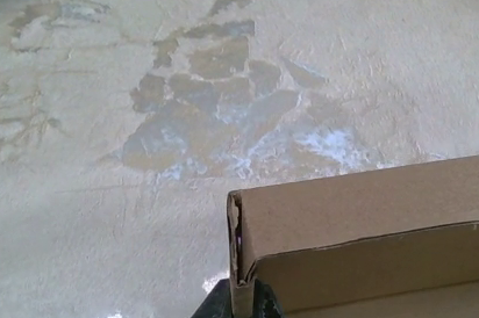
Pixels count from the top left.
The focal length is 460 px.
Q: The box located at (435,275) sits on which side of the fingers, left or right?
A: right
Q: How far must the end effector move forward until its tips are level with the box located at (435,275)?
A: 1.7 centimetres
